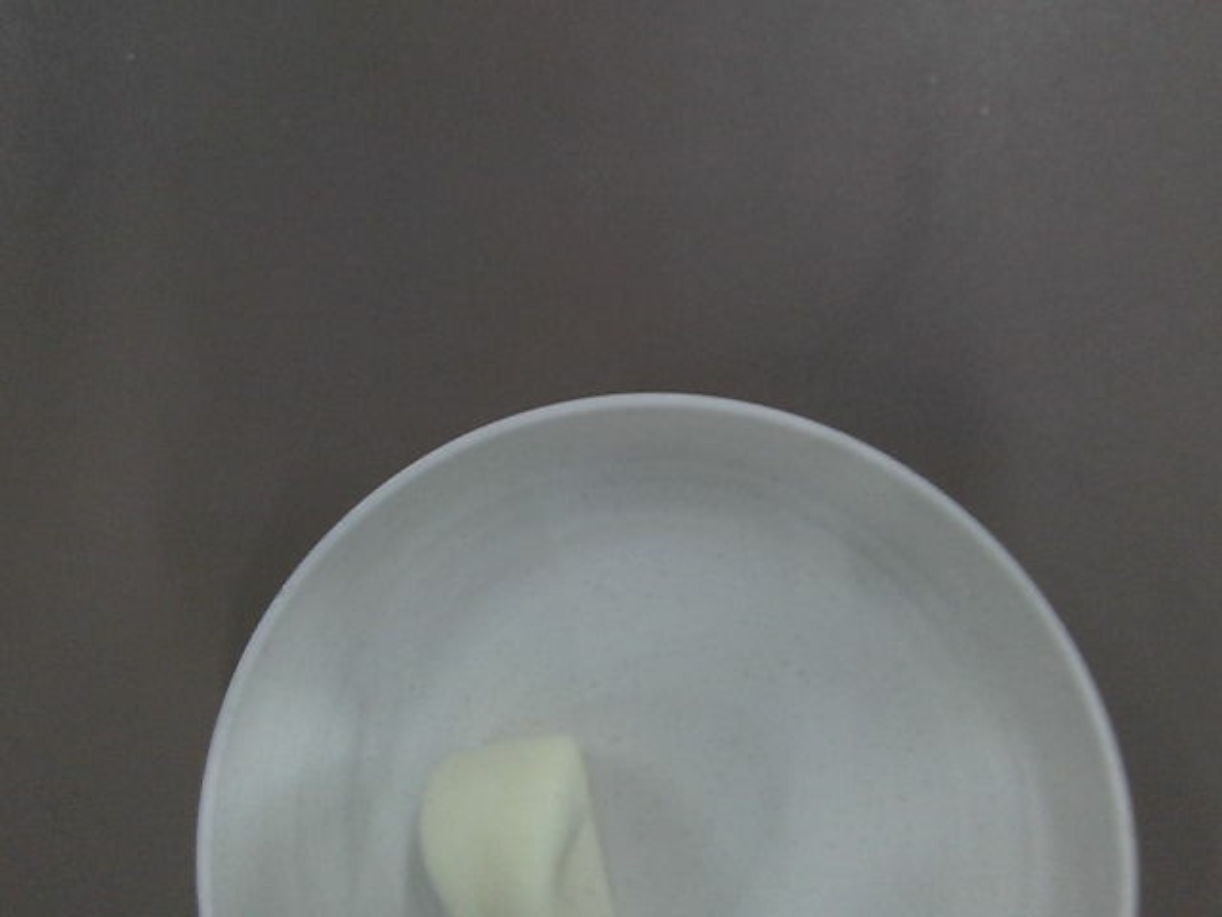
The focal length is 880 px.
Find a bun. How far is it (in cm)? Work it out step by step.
Pixel: (514, 835)
Edge pixels: (420, 856), (594, 822)
Span in the image = sqrt((594 - 420)^2 + (856 - 822)^2) = 177 px
True span: about 4.1 cm
Distance from the camera = focal length * true span / span in the image = 880 * 4.1 / 177 = 20.4 cm
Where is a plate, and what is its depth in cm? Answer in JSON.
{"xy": [764, 574], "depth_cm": 20.8}
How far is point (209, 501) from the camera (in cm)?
22.8
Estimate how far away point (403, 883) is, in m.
0.211
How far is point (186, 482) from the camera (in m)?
0.229
